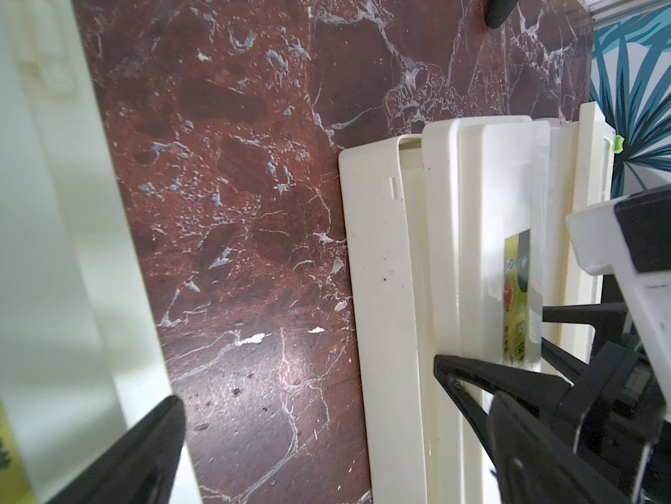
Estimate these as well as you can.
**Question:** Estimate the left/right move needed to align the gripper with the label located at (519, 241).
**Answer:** 11.4 centimetres to the right.

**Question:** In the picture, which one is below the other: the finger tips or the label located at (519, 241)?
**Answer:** The finger tips appear below the label located at (519, 241) in the picture.

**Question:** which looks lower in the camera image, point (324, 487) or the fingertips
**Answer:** Point (324, 487) is lower in the camera image.

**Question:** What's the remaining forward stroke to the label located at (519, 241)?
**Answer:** The label located at (519, 241): 10.8 centimetres.

